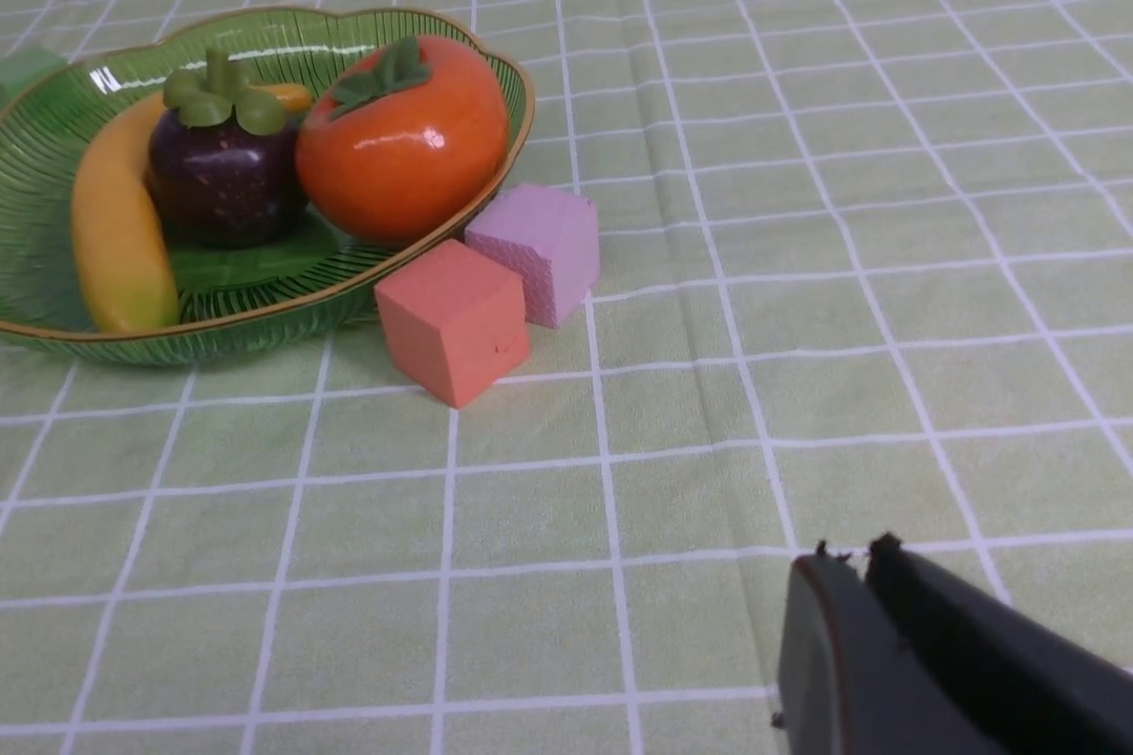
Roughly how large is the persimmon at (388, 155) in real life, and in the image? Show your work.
Actual span ≈ 8.0 cm
Edge pixels: (327, 217), (485, 59)
Apparent span = √((485 − 327)² + (217 − 59)²) = 223 px
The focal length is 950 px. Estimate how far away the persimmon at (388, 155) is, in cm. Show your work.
Distance = focal length × actual span / apparent span = 950 × 8.0 / 223 = 34.1 cm
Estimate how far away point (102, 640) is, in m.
0.263
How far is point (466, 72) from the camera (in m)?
0.333
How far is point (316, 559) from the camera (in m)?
0.273
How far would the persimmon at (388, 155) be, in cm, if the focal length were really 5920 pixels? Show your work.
Distance = focal length × actual span / apparent span = 5920 × 8.0 / 223 = 212.4 cm
